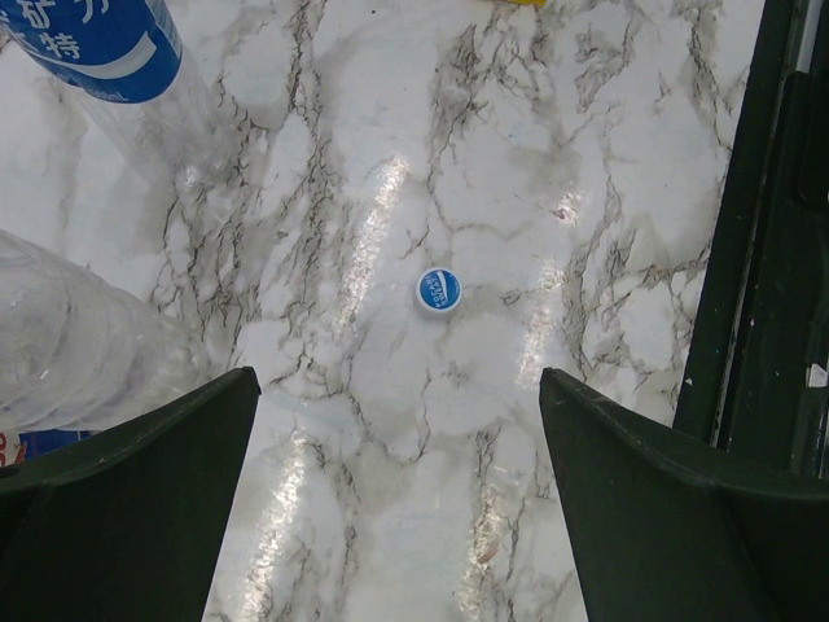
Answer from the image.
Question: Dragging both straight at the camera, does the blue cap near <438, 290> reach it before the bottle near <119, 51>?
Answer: No

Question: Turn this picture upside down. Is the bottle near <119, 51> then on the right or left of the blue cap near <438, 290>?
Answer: Right

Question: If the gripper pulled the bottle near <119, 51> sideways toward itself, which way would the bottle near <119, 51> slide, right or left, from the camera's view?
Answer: Right

